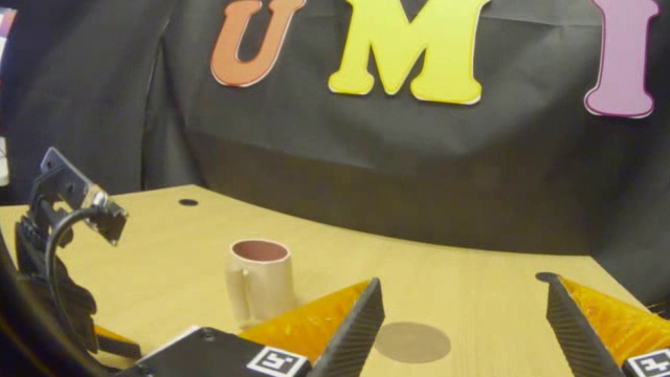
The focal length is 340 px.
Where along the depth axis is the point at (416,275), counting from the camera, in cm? 57.4
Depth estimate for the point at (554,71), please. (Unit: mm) 502
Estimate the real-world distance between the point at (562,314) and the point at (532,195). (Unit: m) 0.598
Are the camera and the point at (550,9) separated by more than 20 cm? Yes.
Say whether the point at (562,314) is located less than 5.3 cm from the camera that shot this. No.
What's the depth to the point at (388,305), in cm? 47.3
